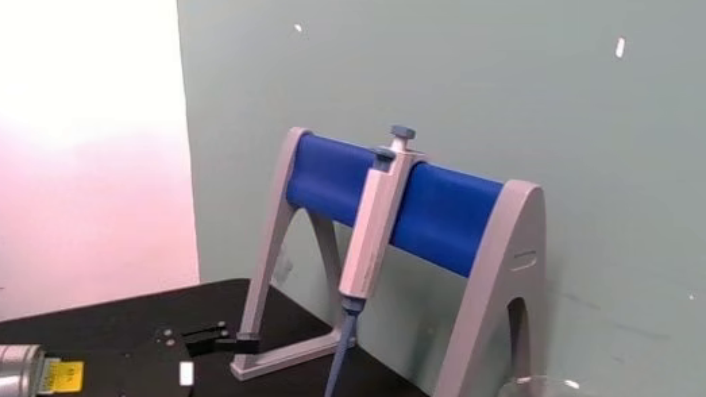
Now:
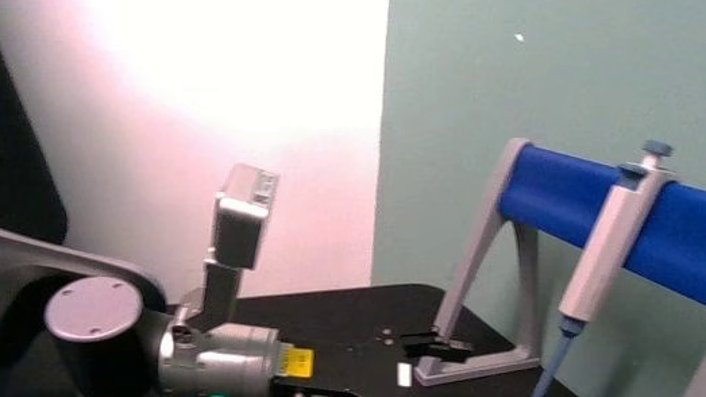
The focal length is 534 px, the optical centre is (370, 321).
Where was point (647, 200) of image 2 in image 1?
[399, 180]
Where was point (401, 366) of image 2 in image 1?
[183, 365]
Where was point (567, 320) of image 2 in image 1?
[347, 299]
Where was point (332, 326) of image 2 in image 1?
[144, 332]
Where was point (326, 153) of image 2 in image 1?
[127, 150]
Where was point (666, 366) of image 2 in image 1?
hidden
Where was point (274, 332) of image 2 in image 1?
[34, 348]
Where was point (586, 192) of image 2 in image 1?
[357, 176]
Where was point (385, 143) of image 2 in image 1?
[192, 138]
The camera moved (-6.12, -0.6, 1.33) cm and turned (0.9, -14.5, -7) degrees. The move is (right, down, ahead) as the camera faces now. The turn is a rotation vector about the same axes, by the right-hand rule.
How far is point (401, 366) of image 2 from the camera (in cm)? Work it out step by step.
Match in image 1: (183, 365)
Lens distortion: small
With the camera's turn undone = (183, 365) rotated by (-0.9, 14.5, 7) degrees = (321, 357)
Disparity in x = 321 - 401 = -80 px
Pixels from centre = 321 - 370 = -49 px
Depth = (focal length · move right - pixels from centre · move ahead) / disparity = (534 · (-6.12) - (-49) · 1.33) / (-80) = (-3268.08 - (-65.17)) / (-80) = -3202.91 / (-80) = 40.0 cm
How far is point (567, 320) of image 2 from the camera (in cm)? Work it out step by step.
Match in image 1: (347, 299)
Lens distortion: small
With the camera's turn undone = (347, 299) rotated by (-0.9, 14.5, 7) degrees = (486, 313)
Disparity in x = 486 - 567 = -81 px
Pixels from centre = 486 - 370 = 116 px
Depth = (focal length · move right - pixels from centre · move ahead) / disparity = (534 · (-6.12) - 116 · 1.33) / (-81) = (-3268.08 - 154.28) / (-81) = -3422.36 / (-81) = 42.3 cm
